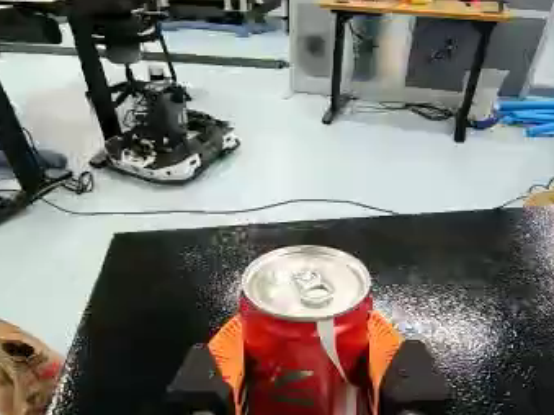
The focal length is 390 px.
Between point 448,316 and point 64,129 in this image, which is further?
point 64,129

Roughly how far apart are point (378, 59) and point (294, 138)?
0.911 m

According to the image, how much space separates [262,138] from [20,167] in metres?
1.282

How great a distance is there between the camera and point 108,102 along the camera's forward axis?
7.202 ft

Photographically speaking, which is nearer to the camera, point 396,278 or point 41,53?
point 396,278

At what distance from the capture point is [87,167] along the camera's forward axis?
2.248 metres

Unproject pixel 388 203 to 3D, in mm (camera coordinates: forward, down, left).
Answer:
(1921, -16, -555)

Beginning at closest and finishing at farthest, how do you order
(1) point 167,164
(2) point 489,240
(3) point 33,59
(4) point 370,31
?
(2) point 489,240 < (1) point 167,164 < (4) point 370,31 < (3) point 33,59

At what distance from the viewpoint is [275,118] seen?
2814 millimetres

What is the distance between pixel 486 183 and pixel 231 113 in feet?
5.714

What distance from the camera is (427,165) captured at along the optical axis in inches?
88.01

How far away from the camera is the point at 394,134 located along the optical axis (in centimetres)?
256.8

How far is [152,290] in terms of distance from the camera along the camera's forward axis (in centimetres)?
31.4

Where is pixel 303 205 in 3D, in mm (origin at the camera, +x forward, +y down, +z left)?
(1904, -6, -133)

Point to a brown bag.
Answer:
[4,356]

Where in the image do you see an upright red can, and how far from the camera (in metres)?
(303, 363), 0.152 metres

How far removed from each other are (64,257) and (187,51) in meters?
3.157

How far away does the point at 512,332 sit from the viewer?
10.35 inches

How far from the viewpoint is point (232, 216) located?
5.960 ft

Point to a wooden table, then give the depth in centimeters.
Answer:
[412, 8], 222.2 centimeters
